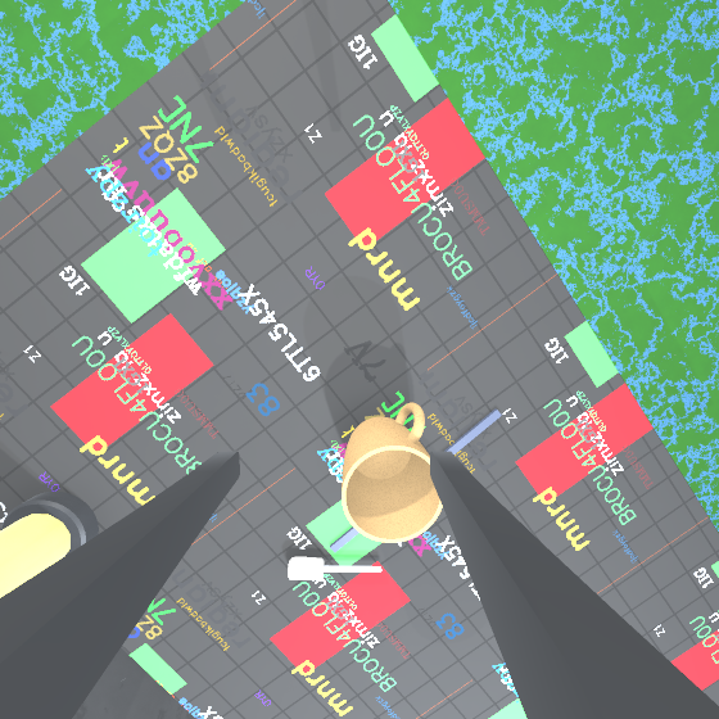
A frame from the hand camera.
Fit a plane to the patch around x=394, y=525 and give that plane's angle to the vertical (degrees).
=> 1
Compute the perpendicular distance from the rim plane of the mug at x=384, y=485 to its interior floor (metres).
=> 0.091
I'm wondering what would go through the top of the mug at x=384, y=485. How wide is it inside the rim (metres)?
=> 0.082
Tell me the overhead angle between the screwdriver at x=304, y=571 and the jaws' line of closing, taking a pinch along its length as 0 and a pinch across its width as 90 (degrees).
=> 4
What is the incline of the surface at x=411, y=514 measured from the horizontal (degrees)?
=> 89
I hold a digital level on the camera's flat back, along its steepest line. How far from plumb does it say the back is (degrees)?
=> 83
